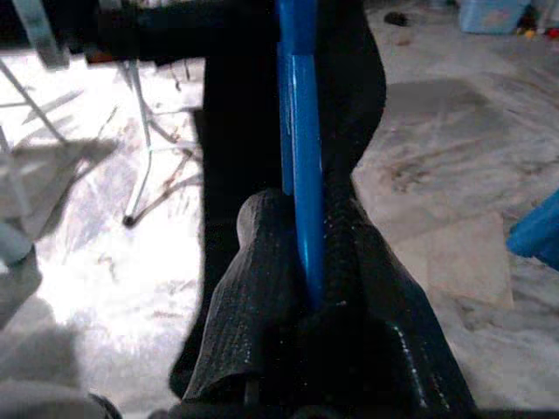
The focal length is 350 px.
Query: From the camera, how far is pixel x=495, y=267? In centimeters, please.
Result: Pixel x=495, y=267 sits about 93.0 centimeters away.
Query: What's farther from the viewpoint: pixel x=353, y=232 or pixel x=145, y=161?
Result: The more distant is pixel x=145, y=161.
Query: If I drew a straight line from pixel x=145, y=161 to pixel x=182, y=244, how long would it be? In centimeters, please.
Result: About 29.3 centimeters apart.
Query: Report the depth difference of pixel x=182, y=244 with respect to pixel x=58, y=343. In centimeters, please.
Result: 16.5 centimeters more distance.
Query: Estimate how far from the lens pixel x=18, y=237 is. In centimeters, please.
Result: Roughly 102.0 centimeters.
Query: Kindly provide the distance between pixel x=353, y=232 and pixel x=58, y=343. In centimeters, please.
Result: I'd say 100.3 centimeters.
